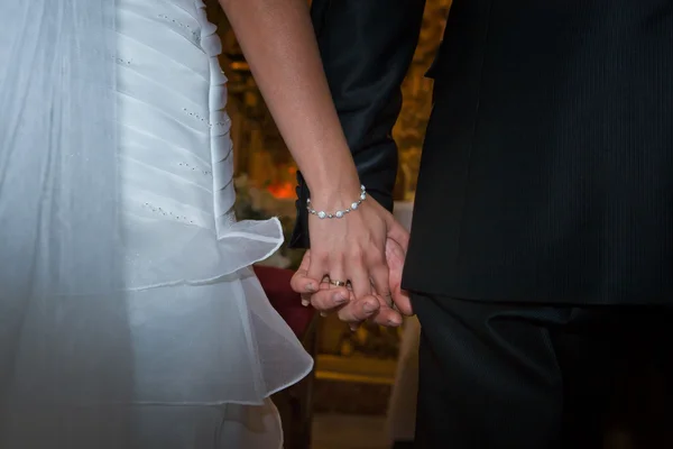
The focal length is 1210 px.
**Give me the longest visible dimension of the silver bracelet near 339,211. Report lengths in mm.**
Roughly 60 mm.

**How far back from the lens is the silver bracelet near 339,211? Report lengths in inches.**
Estimated at 48.7 in.

